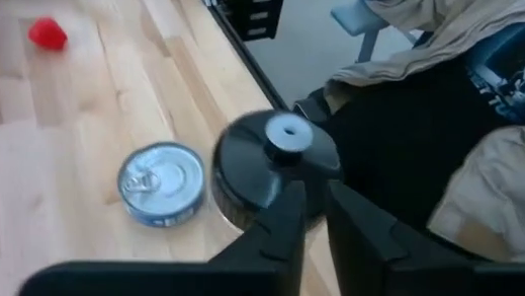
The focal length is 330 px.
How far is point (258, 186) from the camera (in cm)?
14.6
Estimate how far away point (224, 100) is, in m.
0.449
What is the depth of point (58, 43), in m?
0.436
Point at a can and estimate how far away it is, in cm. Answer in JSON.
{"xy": [161, 175], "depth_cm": 33.3}
